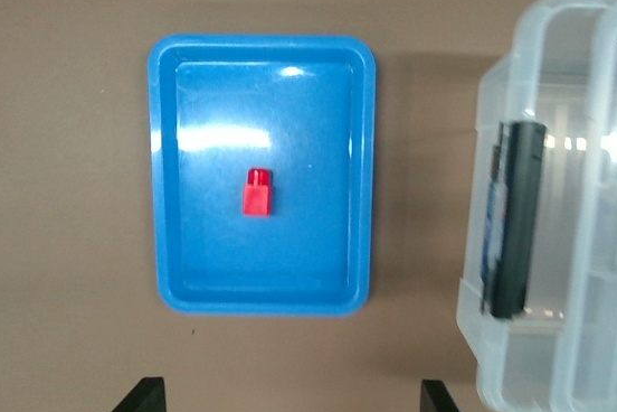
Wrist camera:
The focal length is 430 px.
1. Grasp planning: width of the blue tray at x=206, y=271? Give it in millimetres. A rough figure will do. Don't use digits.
two hundred sixty-four millimetres
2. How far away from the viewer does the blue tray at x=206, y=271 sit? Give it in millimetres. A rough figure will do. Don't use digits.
five hundred sixty-four millimetres
